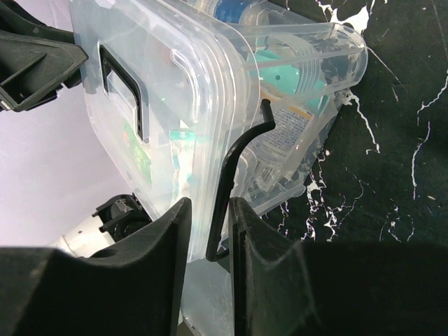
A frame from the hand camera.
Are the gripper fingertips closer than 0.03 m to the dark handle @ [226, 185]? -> Yes
